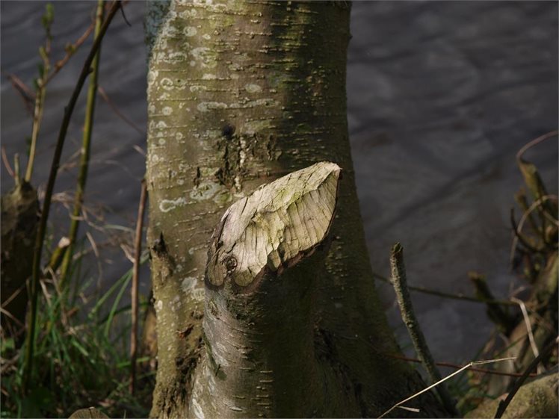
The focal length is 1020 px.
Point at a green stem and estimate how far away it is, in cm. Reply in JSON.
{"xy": [415, 325], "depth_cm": 112.3}
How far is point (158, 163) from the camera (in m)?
1.220
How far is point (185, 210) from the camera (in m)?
1.193
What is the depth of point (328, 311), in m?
1.213
